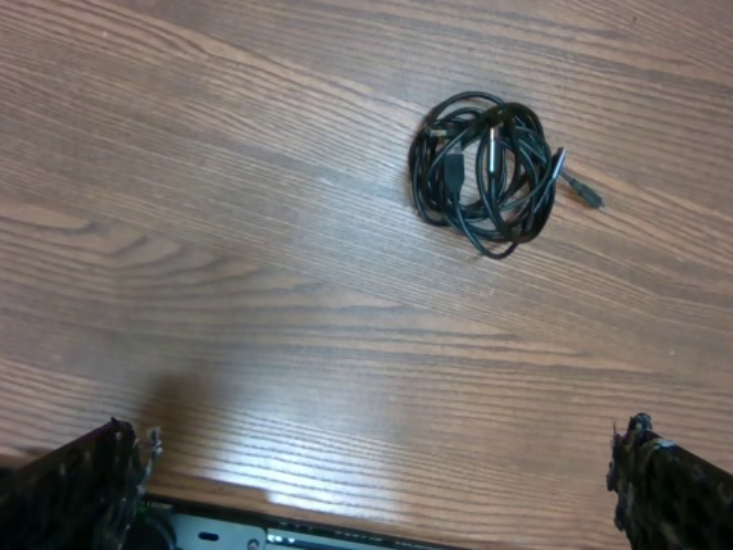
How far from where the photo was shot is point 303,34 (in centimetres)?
39.4

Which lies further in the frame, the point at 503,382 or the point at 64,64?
the point at 503,382

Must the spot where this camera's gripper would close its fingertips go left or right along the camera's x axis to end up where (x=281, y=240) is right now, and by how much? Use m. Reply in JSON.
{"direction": "left", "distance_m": 0.071}

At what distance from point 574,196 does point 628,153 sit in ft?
0.212

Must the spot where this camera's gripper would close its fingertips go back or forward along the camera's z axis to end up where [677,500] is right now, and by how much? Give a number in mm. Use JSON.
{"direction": "back", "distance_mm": 18}

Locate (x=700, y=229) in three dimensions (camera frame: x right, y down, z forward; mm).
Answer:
(317, -43, 457)

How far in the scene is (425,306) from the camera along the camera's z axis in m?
0.429

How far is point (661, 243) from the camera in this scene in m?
0.453

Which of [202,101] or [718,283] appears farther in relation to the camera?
[718,283]

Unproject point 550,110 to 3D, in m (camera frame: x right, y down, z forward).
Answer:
(0.161, -0.143, 0.427)

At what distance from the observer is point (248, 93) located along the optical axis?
39.3 cm

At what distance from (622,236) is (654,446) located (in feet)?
1.350

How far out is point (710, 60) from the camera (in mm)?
442

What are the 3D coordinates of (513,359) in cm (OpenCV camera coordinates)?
(13.3, 7.7, 44.4)

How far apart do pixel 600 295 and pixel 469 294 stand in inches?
5.02

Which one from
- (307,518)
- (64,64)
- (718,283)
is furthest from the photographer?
(718,283)

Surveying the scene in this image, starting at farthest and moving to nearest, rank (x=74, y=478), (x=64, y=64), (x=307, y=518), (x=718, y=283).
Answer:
1. (x=718, y=283)
2. (x=307, y=518)
3. (x=64, y=64)
4. (x=74, y=478)

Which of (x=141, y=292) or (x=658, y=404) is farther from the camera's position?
(x=658, y=404)

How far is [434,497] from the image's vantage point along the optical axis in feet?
1.469

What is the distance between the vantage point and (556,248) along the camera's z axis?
1.443ft

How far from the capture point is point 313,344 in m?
0.419

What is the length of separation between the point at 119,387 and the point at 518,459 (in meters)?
0.352

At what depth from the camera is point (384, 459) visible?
43.8cm

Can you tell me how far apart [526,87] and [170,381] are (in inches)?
15.21

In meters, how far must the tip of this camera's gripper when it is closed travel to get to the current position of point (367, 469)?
0.368

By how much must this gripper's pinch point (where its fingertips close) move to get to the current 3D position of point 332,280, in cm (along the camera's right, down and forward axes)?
(-3.1, -2.9, 32.1)

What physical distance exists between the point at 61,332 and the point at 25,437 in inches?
3.51
